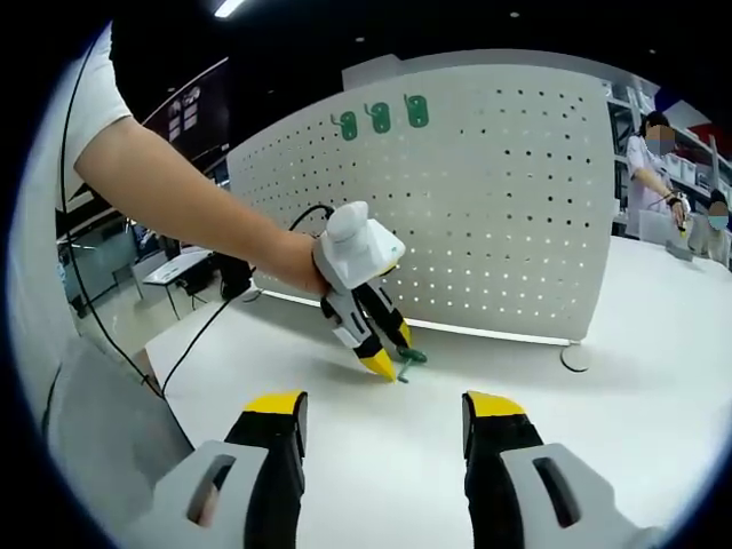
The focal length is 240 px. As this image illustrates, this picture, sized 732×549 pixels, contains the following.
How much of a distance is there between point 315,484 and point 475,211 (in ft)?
1.130

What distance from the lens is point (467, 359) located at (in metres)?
0.298

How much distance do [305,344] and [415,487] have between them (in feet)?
0.905

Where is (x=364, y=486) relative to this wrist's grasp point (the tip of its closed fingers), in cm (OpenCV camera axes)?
(-2.5, 13.0, 3.2)

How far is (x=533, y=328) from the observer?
0.953ft

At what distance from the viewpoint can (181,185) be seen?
0.155 meters

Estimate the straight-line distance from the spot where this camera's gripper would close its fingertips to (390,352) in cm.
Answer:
21.2

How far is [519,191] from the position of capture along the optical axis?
232 mm

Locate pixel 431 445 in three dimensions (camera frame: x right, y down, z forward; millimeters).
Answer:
(51, 161, 194)

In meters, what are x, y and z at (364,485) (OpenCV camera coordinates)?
(-0.014, 0.185, 0.161)

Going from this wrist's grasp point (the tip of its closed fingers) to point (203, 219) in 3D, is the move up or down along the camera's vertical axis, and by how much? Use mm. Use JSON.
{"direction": "up", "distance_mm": 115}

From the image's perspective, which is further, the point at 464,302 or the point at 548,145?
the point at 464,302

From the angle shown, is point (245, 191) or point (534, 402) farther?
point (245, 191)

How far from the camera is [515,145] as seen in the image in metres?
0.211

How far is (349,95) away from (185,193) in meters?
0.251

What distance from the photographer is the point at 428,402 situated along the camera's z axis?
246mm

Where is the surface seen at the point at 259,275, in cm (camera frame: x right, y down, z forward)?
(-30.7, -1.6, 56.3)

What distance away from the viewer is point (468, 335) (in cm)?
34.2

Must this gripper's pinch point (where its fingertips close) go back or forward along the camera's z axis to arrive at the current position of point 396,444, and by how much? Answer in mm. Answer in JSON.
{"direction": "forward", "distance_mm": 73}

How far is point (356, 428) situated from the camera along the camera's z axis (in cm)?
22.4

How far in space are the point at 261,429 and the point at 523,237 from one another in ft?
0.996

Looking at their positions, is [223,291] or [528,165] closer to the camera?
[528,165]

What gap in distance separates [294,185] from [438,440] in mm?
428

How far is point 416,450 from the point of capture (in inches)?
7.55

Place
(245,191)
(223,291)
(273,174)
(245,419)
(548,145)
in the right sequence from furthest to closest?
(223,291)
(245,191)
(273,174)
(548,145)
(245,419)

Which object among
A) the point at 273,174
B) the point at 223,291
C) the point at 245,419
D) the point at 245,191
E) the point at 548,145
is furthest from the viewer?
the point at 223,291

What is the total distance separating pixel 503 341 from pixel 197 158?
0.934m
